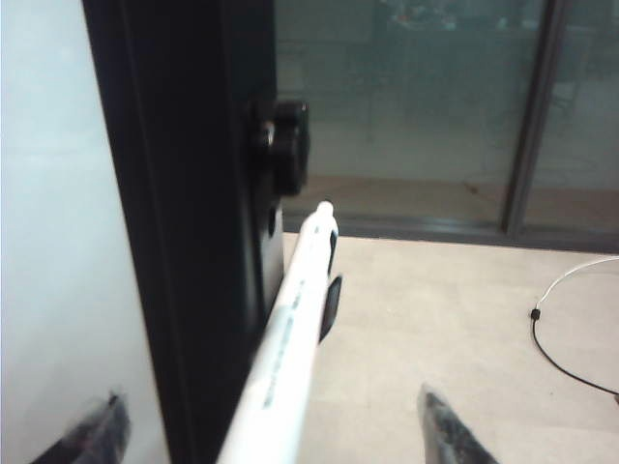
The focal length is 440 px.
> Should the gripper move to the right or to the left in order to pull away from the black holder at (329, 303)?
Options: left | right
left
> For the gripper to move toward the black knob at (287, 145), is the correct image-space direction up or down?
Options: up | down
up
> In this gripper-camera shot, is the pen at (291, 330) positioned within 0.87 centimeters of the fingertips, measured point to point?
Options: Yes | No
No
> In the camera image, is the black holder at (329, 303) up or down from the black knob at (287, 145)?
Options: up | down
down
